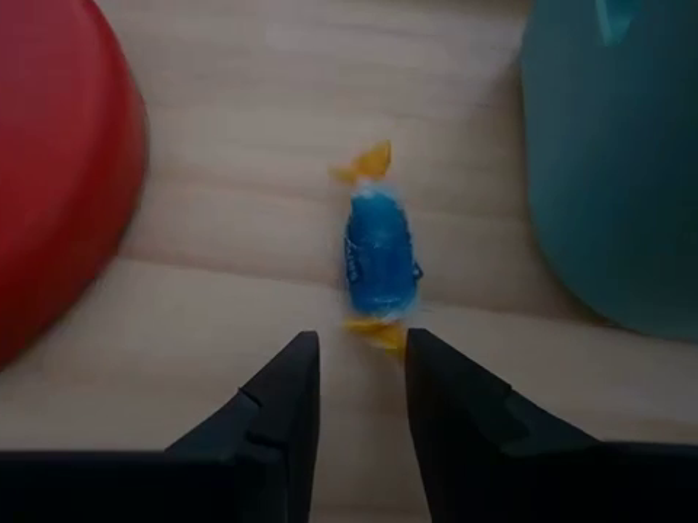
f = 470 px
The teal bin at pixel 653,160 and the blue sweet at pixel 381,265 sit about 6 cm from each other.
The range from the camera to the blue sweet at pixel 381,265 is 12 cm.
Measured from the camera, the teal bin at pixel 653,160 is 9 cm away.
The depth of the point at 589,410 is 12 cm.
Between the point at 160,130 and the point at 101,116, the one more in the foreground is the point at 101,116.
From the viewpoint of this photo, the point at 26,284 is 10 cm away.
